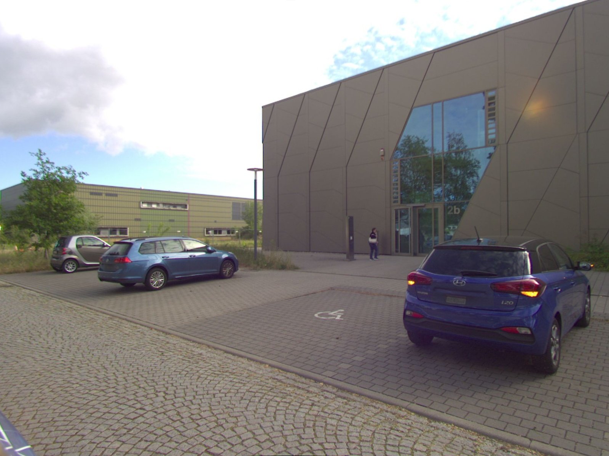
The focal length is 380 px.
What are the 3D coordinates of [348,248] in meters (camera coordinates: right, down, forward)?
(2.02, 0.92, 17.58)

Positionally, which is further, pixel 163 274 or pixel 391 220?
pixel 391 220

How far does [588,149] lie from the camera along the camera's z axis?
48.6 ft

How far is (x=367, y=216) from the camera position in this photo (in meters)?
20.9

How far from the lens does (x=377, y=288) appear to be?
1009cm

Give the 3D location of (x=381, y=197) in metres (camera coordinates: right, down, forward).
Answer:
(4.12, -1.57, 20.33)

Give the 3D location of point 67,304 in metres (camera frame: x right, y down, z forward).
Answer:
(-5.72, 1.80, 9.00)

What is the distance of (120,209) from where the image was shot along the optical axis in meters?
71.4

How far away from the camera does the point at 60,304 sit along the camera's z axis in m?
8.79

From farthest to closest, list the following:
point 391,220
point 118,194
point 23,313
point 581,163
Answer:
point 118,194
point 391,220
point 581,163
point 23,313

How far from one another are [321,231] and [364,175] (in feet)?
13.9

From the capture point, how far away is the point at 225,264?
12582 mm

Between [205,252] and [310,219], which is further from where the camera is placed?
[310,219]

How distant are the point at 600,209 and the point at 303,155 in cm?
1503

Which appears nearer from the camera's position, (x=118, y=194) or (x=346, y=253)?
(x=346, y=253)

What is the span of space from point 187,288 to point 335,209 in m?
12.8

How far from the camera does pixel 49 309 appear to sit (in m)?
8.05

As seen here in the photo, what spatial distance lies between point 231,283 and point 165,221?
237 ft

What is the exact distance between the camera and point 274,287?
34.7ft

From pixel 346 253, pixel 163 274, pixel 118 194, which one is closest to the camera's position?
pixel 163 274

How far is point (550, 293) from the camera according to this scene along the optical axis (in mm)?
4026

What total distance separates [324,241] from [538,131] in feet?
38.9

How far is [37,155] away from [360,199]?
16603 mm
